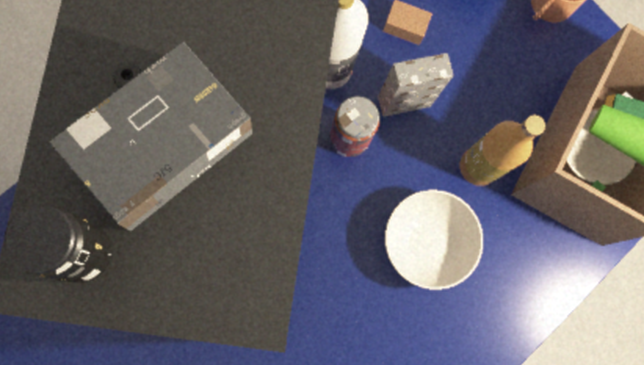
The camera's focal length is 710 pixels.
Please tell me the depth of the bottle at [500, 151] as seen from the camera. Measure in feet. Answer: 3.8 ft from the camera.
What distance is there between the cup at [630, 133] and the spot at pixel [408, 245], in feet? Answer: It comes to 1.4 ft.
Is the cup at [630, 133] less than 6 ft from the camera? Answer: yes
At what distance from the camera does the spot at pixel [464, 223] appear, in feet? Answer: Roughly 4.3 ft from the viewpoint.
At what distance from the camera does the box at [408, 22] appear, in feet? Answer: Somewhere near 4.4 ft.
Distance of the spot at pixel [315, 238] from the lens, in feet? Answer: Around 4.3 ft.
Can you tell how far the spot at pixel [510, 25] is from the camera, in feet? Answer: 4.6 ft.
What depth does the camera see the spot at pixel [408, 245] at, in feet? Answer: Roughly 4.3 ft.
